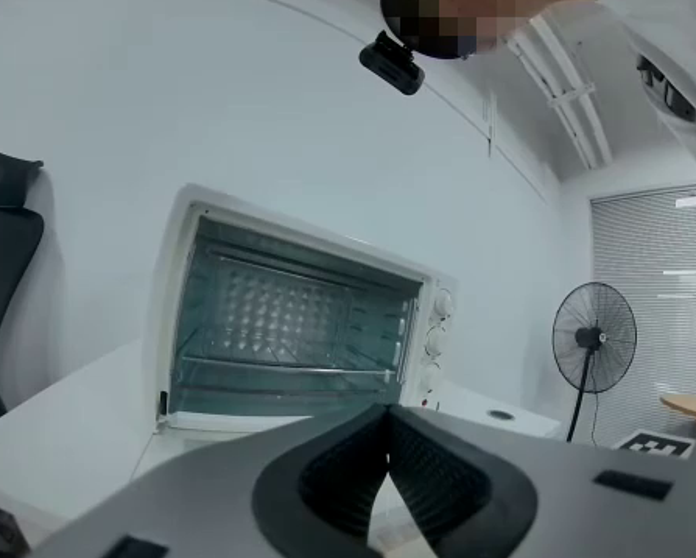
[INFO] pixel of the standing fan: 592,340
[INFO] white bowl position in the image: not in this picture
[INFO] distance from camera to pixel 198,117: 0.603 m
